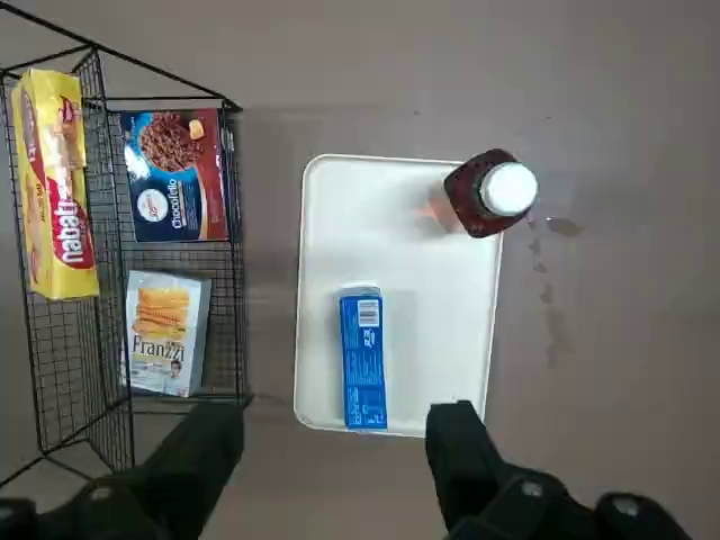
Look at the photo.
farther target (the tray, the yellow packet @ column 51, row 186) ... the tray
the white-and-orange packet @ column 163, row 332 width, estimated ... 9.9 cm
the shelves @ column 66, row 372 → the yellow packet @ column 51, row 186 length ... 37.3 cm
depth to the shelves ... 62.5 cm
